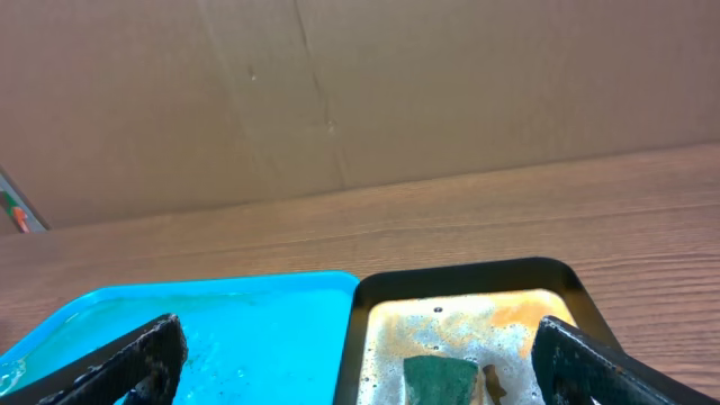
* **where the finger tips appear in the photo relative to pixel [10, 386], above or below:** above
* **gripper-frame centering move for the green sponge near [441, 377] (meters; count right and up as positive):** 0.058, -0.143
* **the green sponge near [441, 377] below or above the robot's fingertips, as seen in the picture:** below
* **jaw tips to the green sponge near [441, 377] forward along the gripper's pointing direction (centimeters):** 10.6
